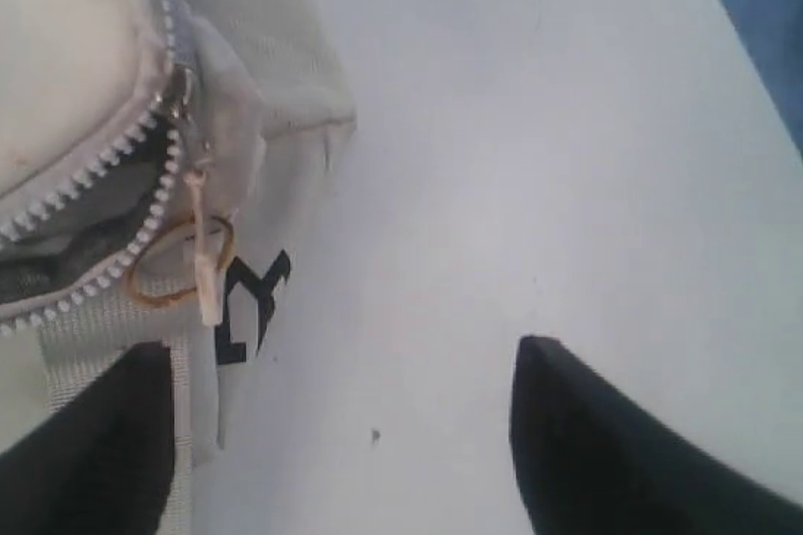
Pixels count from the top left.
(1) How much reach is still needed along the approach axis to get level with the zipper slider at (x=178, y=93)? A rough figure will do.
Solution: 2 in
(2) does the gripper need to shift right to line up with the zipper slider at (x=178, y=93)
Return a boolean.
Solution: False
